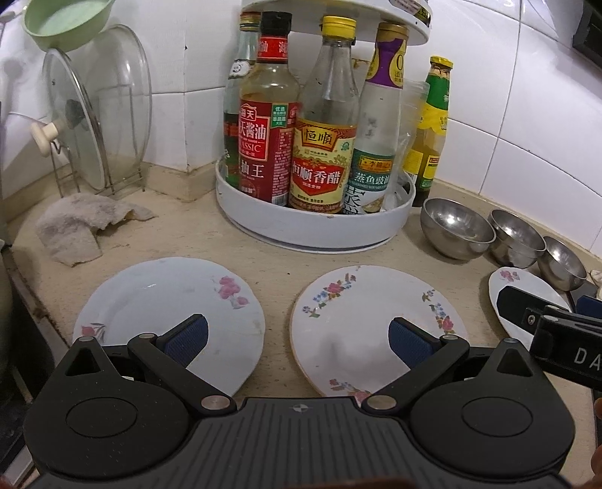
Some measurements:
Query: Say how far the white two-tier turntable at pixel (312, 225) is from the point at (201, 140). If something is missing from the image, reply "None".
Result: 9.3 inches
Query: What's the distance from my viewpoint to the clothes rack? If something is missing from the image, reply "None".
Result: None
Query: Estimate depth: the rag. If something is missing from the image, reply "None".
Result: 10.8 inches
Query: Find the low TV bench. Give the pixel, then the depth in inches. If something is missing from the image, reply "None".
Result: None
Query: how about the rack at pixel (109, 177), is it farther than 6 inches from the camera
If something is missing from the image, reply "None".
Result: yes
